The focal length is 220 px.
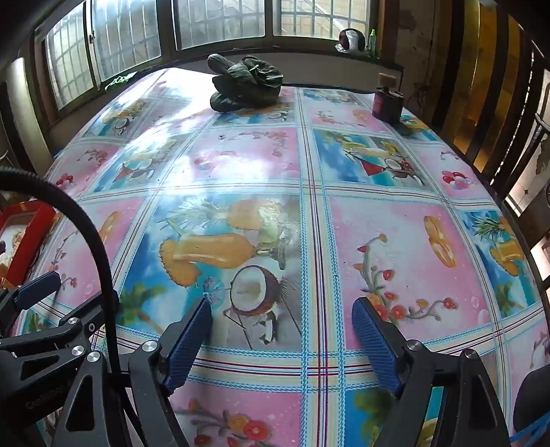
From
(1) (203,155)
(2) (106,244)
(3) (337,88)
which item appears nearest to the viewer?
(2) (106,244)

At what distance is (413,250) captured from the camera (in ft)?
0.459

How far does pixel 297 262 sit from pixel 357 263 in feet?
0.133

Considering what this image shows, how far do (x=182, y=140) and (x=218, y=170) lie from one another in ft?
0.378

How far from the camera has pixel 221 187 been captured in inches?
7.57

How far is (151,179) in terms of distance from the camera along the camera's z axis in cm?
21.0

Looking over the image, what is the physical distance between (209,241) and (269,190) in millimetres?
68

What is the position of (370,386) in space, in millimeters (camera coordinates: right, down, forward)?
(50, 84, 81)

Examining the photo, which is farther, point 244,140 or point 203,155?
point 244,140

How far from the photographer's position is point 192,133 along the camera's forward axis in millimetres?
288

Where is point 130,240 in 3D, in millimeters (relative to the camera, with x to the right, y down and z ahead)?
(-122, 12, 153)

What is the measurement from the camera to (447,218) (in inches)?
6.41

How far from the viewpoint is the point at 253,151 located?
235mm

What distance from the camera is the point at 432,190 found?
0.191 m

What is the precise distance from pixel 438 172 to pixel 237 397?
0.310 meters

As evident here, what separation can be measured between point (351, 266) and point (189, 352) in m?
0.108

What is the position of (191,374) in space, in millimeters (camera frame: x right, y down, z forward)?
(-46, 79, 89)

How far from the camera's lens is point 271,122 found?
11.72 inches

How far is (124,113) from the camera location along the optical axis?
12.68 inches

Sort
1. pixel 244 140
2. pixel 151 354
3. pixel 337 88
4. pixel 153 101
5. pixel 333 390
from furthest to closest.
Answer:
pixel 337 88
pixel 153 101
pixel 244 140
pixel 333 390
pixel 151 354

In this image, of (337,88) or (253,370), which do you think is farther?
(337,88)

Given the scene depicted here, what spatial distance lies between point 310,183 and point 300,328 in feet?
0.417

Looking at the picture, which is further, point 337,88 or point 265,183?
point 337,88
